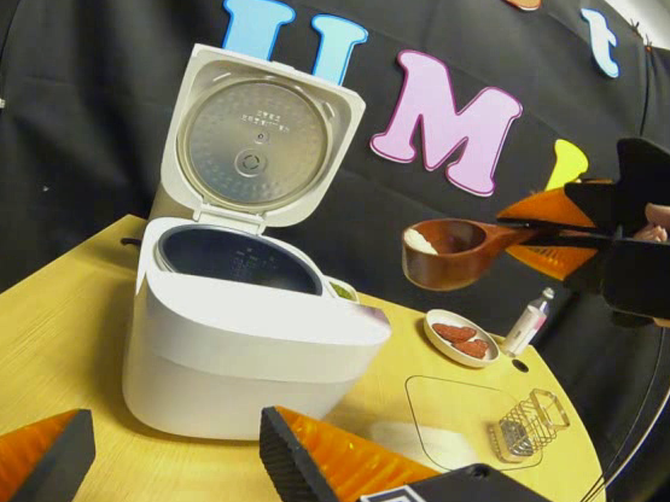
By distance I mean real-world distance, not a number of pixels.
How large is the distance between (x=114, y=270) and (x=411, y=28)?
0.897m

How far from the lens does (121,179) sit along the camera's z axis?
2.579 ft

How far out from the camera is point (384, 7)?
756 millimetres

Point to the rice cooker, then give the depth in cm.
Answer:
(250,340), 27.3 cm

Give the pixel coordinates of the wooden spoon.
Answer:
(448, 252)

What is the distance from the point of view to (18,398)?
0.256 meters

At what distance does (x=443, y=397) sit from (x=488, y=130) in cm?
68.9

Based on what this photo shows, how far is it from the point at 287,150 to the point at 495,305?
2.765 ft

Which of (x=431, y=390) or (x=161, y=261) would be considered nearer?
(x=161, y=261)

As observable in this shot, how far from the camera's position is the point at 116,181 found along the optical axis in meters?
0.783

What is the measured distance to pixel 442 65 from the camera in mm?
824

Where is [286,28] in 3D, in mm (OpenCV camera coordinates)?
(-56, -558, 736)

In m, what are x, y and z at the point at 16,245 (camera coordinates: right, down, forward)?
(-0.785, -0.011, 0.723)

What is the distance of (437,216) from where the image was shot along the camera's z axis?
0.947 m

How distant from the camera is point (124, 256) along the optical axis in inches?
25.17

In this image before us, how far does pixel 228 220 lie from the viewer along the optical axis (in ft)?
1.729

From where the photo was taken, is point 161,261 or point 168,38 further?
point 168,38

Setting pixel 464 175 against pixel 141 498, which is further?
pixel 464 175

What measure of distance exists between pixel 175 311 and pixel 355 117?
370 mm
